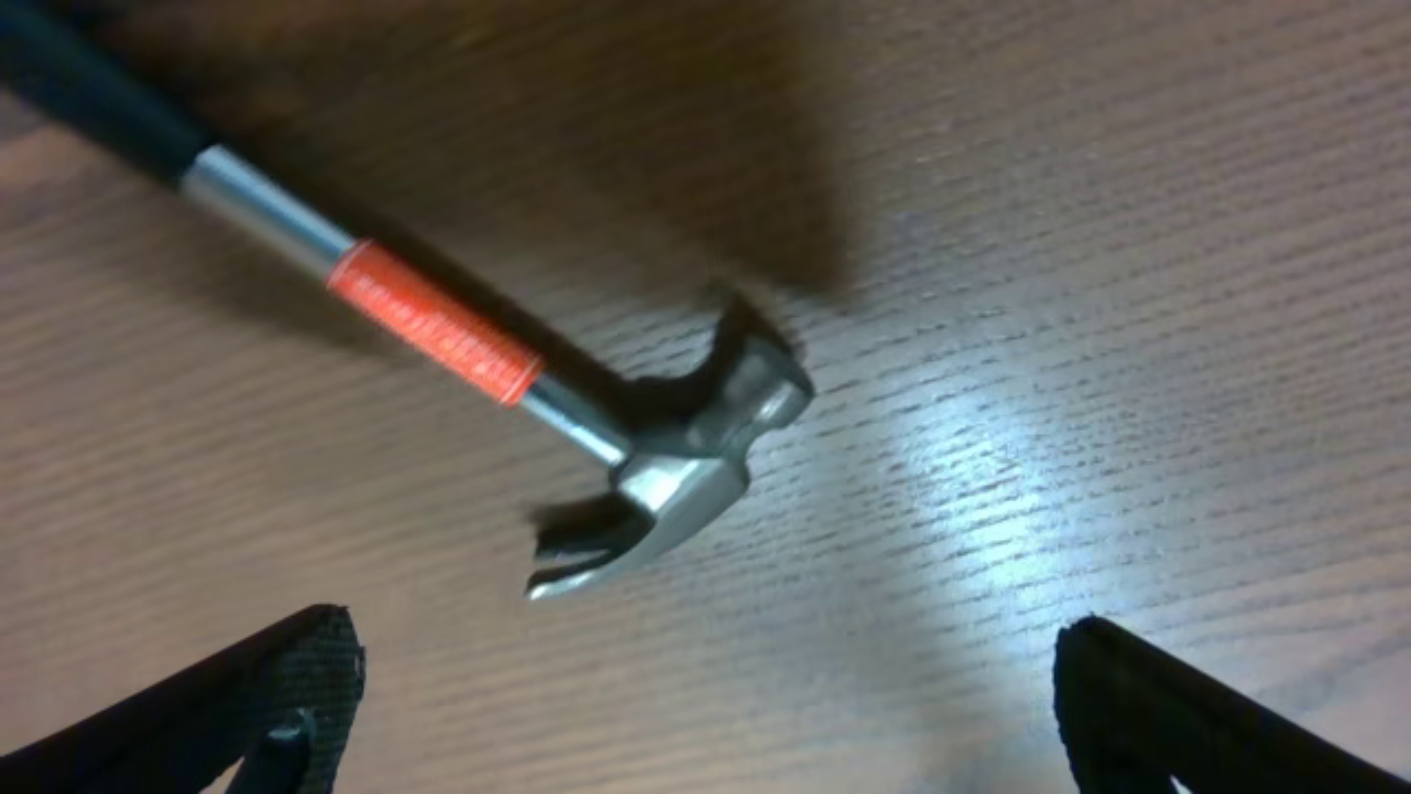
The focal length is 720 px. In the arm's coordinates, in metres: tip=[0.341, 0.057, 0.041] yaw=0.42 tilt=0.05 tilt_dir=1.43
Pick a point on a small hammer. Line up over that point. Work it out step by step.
Small hammer: at (677, 477)
Going straight down, the gripper lands at: (702, 500)
Gap right in the image: about -0.004 m
Gap up in the image: about 0.005 m
Image right, in the arm's axes = (cos(yaw), sin(yaw)) = (cos(0.42), sin(0.42)) = (0.913, 0.408)
Image up, in the arm's axes = (-sin(yaw), cos(yaw)) = (-0.408, 0.913)
Move = gap right * image right + gap up * image up = -0.004 * (0.913, 0.408) + 0.005 * (-0.408, 0.913) = (-0.006, 0.003) m
Target = tip + move = (0.341, 0.057) + (-0.006, 0.003) = (0.335, 0.060) m
Length of the move = sqrt((-0.006)^2 + 0.003^2) = 0.007 m
Lined up before moving (within 0.02 m)? 0.007 < 0.02, so yes
